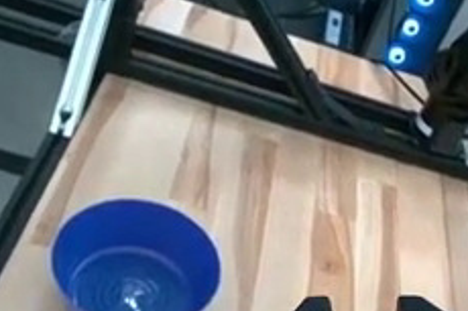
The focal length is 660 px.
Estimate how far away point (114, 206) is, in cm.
50.9
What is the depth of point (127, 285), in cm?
51.1
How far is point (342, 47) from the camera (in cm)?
203.6
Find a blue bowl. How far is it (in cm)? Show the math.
Pixel: (137, 263)
Endpoints: (65, 300), (210, 240)
Span in the image = sqrt((210 - 65)^2 + (300 - 240)^2) = 157 px
Physical span ≈ 11.5 cm
Depth = focal length * physical span / span in the image = 660 * 11.5 / 157 = 48.3 cm
